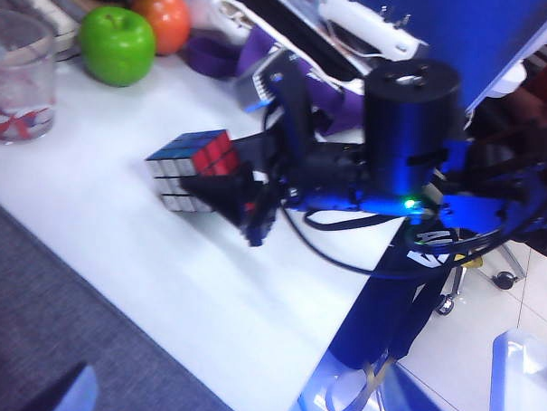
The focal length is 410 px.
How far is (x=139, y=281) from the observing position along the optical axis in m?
0.350

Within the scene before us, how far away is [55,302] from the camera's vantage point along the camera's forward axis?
0.298m

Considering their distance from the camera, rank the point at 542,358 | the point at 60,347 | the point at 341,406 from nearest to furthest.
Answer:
1. the point at 60,347
2. the point at 542,358
3. the point at 341,406

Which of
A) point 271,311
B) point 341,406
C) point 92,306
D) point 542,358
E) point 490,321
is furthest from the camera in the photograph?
point 490,321

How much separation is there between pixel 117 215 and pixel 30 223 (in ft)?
0.224

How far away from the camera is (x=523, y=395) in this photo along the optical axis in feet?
1.392

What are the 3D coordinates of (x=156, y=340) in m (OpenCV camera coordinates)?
(-0.092, 0.107, 0.327)

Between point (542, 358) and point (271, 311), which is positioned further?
point (542, 358)

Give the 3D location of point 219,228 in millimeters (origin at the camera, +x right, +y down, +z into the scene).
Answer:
(-54, 23, 412)

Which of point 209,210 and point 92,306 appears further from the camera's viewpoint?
point 209,210

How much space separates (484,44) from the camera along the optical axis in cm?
67.4

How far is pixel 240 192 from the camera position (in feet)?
1.093

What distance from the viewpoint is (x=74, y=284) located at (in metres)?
0.310

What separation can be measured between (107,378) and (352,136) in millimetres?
437

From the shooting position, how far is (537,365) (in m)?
0.454

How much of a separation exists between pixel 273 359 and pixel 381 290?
2.455 feet

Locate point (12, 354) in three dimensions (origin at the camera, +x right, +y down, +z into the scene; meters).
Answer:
(-0.170, 0.097, 0.269)

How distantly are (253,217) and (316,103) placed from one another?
0.278m

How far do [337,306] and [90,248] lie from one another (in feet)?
0.771

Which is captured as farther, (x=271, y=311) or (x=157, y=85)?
(x=157, y=85)

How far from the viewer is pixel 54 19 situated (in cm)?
44.2

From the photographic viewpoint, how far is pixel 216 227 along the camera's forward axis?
0.411 meters

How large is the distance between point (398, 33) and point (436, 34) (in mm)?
148
